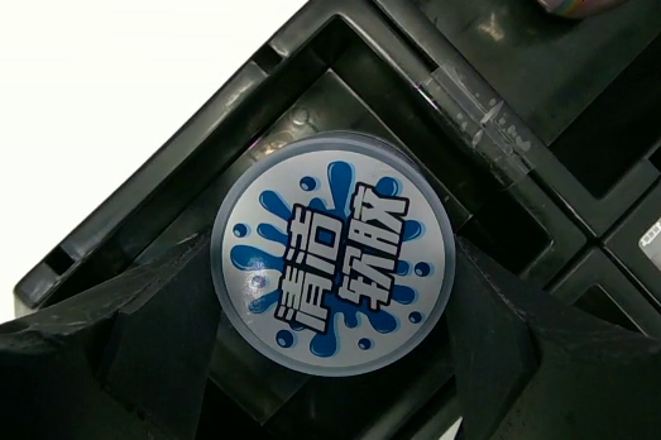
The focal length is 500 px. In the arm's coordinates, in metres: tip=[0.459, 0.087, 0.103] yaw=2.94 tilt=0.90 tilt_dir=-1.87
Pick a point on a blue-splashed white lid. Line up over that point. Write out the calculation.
Blue-splashed white lid: at (333, 240)
Spot straight below the gripper: (333, 243)
Error right in the picture: about -0.002 m
Error up in the picture: about 0.004 m
Picture right, in the arm's axes = (cos(yaw), sin(yaw)) = (cos(2.94), sin(2.94)) = (-0.980, 0.200)
Picture up, in the arm's axes = (-sin(yaw), cos(yaw)) = (-0.200, -0.980)
Move = error right * picture right + error up * picture up = -0.002 * (-0.980, 0.200) + 0.004 * (-0.200, -0.980) = (0.001, -0.004) m
Goal = tip + move = (0.459, 0.087) + (0.001, -0.004) = (0.460, 0.083) m
Distance to move = sqrt(0.001^2 + (-0.004)^2) = 0.004 m
Lined up already (within 0.02 m)? 0.004 < 0.02, so yes
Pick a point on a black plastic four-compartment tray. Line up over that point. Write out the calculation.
Black plastic four-compartment tray: at (613, 91)
Spot straight below the gripper: (333, 243)
Error right in the picture: about 0.138 m
Error up in the picture: about 0.065 m
Picture right, in the arm's axes = (cos(yaw), sin(yaw)) = (cos(2.94), sin(2.94)) = (-0.980, 0.200)
Picture up, in the arm's axes = (-sin(yaw), cos(yaw)) = (-0.200, -0.980)
Move = error right * picture right + error up * picture up = 0.138 * (-0.980, 0.200) + 0.065 * (-0.200, -0.980) = (-0.148, -0.036) m
Goal = tip + move = (0.459, 0.087) + (-0.148, -0.036) = (0.311, 0.051) m
Distance to move = sqrt((-0.148)^2 + (-0.036)^2) = 0.152 m
Lined up already (within 0.02 m)? 0.152 >= 0.02, so no
